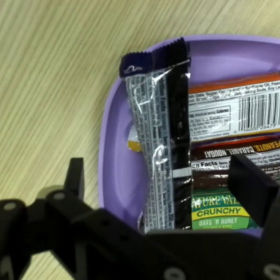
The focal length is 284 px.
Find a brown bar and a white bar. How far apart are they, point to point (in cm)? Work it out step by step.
Brown bar: at (272, 155), depth ≈ 21.4 cm
White bar: at (245, 109), depth ≈ 20.1 cm
Offset across the image ≈ 4.3 cm
Depth offset = 21.4 - 20.1 = 1.3 cm
Total distance = sqrt(offset across the image^2 + depth offset^2) = sqrt(4.3^2 + 1.3^2) = 4.5 cm
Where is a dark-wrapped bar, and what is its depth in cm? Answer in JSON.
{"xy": [163, 136], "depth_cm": 19.0}
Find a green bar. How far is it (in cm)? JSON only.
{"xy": [218, 212], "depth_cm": 23.1}
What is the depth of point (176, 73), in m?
0.173
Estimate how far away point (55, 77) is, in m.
0.218
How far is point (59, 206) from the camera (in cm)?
10.7
